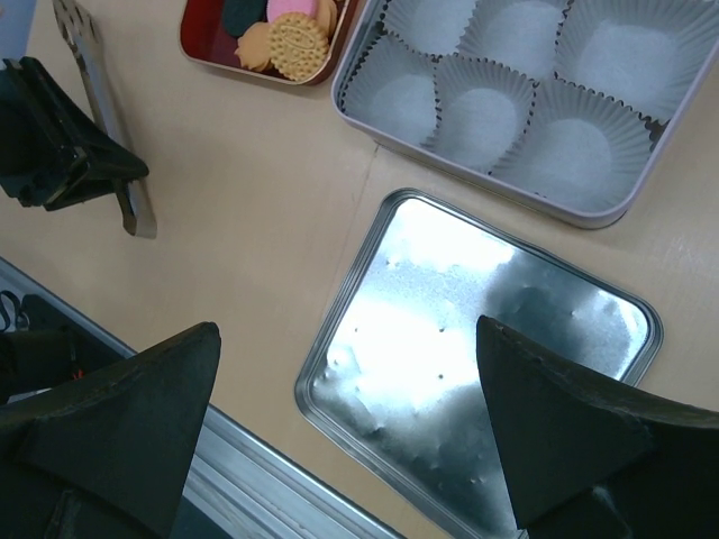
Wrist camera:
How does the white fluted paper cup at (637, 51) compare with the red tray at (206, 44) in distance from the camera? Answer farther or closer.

closer

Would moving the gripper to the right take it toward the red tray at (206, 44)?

nope

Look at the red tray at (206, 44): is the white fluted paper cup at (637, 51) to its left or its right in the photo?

right

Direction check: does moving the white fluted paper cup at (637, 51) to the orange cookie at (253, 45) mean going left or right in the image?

left

